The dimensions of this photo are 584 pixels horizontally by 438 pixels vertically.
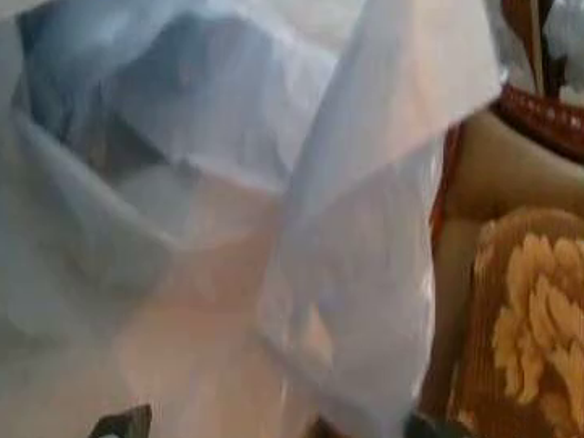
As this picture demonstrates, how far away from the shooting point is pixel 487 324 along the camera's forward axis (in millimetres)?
704

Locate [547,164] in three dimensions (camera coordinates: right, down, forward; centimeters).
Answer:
(40.3, -6.4, 87.8)

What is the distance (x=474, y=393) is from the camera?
0.67m

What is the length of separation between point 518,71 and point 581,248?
0.78 meters

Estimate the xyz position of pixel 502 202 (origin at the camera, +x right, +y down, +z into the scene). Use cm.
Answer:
(33.5, -1.8, 88.1)

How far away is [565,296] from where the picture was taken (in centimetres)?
69.1

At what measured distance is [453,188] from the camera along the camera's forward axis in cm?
93.0

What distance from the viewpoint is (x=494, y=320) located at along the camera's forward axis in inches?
27.55

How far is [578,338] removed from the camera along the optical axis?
66.6 cm

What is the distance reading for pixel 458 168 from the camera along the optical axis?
3.080 feet

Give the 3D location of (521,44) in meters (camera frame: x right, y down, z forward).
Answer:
(0.588, -0.336, 1.430)

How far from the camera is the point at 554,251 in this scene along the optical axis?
2.371 ft

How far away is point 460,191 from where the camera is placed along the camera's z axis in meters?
0.92
